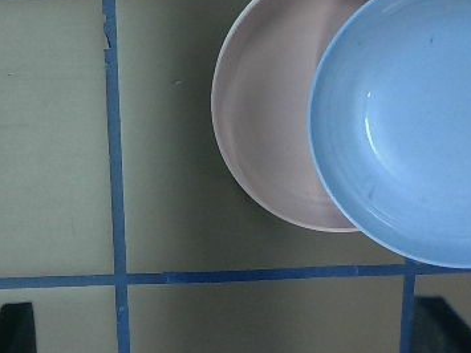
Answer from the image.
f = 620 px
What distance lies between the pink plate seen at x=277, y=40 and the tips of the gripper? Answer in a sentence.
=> Distance from the claw tips to the pink plate seen at x=277, y=40 is estimated at 0.332 m.
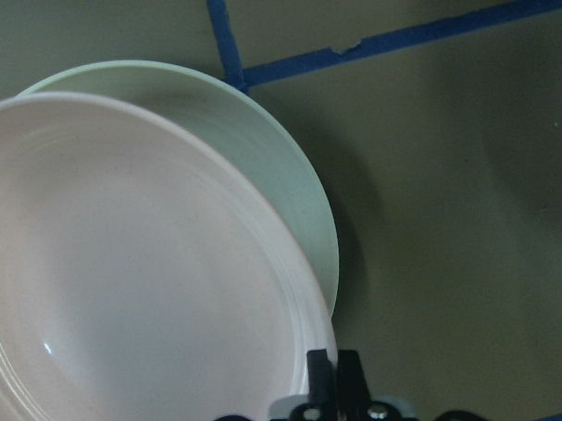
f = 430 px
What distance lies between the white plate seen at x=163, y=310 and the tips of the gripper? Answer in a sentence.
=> Distance from the claw tips to the white plate seen at x=163, y=310 is estimated at 0.076 m.
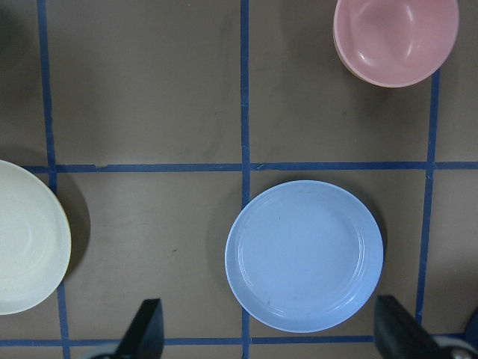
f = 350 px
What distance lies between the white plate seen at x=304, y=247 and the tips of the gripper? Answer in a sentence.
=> Distance from the claw tips to the white plate seen at x=304, y=247 is estimated at 0.307 m.
